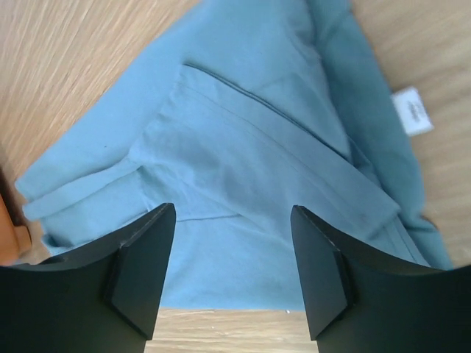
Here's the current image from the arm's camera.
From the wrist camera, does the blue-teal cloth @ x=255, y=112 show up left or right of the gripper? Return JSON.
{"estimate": "right"}
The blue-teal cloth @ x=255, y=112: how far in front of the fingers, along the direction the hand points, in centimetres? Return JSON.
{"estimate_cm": 9.6}
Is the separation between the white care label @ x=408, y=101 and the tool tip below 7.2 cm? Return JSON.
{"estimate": false}
